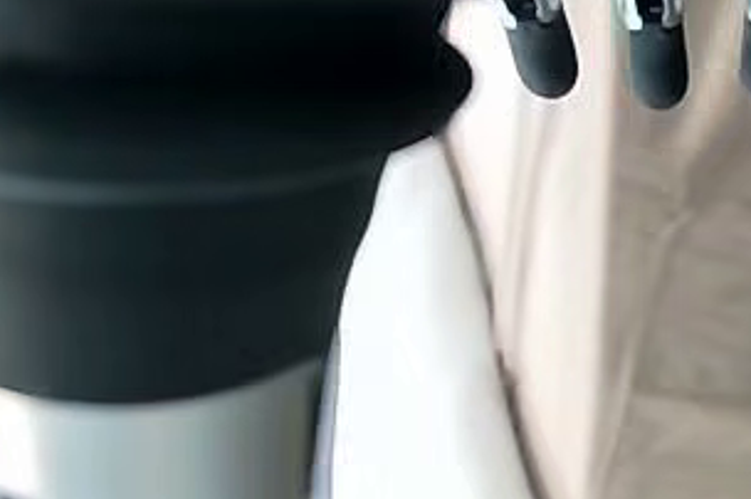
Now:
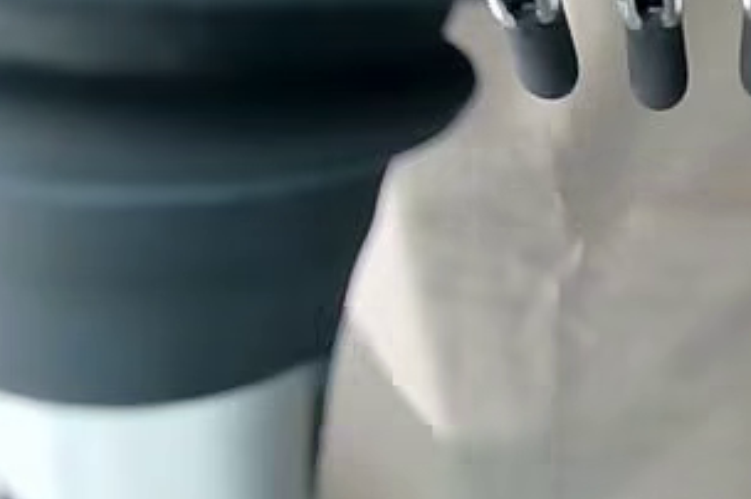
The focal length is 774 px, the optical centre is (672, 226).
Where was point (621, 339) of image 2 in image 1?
[700, 270]
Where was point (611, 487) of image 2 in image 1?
[674, 347]
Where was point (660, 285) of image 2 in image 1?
[731, 248]
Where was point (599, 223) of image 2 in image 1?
[703, 204]
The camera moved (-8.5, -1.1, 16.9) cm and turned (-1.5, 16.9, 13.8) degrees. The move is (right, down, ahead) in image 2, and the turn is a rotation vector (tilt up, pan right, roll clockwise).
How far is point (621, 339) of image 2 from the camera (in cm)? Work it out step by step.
Match in image 1: (700, 270)
Lens distortion: small
Corrected for the turn = (700, 270) rotated by (1.5, -16.9, -13.8) degrees = (477, 271)
Disparity in x = 477 - 621 = -144 px
Pixels from centre = 477 - 672 = -195 px
Depth = (focal length × move right - pixels from centre × move ahead) / disparity = (774 × (-8.5) - (-195) × 16.9) / (-144) = (-6579 - (-3295.5)) / (-144) = -3283.5 / (-144) = 22.8 cm
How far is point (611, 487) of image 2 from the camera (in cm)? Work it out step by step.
Match in image 1: (674, 347)
Lens distortion: small
Corrected for the turn = (674, 347) rotated by (1.5, -16.9, -13.8) degrees = (470, 355)
Disparity in x = 470 - 611 = -141 px
Pixels from centre = 470 - 672 = -202 px
Depth = (focal length × move right - pixels from centre × move ahead) / disparity = (774 × (-8.5) - (-202) × 16.9) / (-141) = (-6579 - (-3413.8)) / (-141) = -3165.2 / (-141) = 22.4 cm
